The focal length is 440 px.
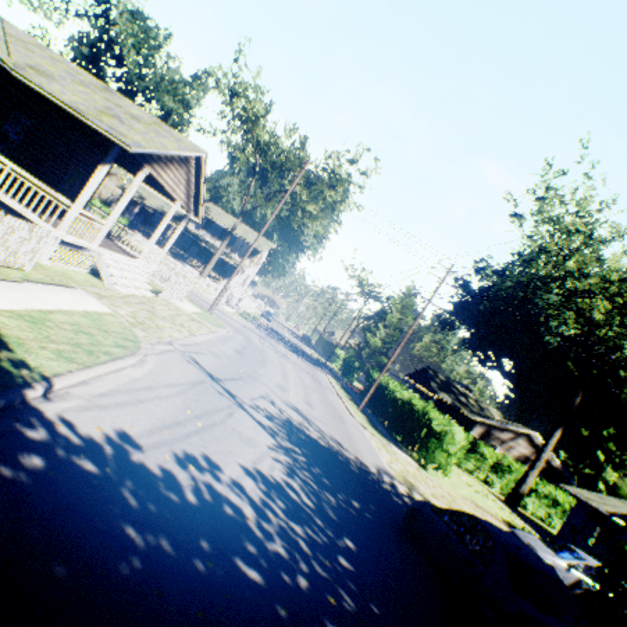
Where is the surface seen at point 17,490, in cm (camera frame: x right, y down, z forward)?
(-293, 174, 424)

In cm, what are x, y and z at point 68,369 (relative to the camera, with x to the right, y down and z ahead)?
(-414, 93, 724)

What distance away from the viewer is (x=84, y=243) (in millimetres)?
14487

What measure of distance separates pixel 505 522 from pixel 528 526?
7.32 metres

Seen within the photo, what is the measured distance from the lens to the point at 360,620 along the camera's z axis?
6207 millimetres

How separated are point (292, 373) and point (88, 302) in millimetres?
16909

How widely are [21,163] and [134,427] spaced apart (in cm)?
1524

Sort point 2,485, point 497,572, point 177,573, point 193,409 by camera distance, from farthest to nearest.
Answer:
1. point 193,409
2. point 497,572
3. point 177,573
4. point 2,485

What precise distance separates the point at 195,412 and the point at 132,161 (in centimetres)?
1137

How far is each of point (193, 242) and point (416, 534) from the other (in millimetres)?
53611

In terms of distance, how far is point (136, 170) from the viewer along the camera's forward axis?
18.6 m

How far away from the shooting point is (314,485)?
10255 mm

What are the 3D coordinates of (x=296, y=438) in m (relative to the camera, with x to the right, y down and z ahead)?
(-0.54, 3.64, 13.17)

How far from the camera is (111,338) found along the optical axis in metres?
10.3

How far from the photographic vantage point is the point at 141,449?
21.6 ft

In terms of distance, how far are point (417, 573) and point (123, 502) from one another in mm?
6750

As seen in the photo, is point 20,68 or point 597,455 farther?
point 597,455

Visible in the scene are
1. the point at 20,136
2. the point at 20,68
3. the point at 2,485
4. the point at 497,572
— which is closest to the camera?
the point at 2,485

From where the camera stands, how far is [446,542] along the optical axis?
9420mm

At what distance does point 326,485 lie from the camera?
10.8 m

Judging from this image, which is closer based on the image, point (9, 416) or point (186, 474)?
point (9, 416)

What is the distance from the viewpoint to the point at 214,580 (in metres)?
4.97
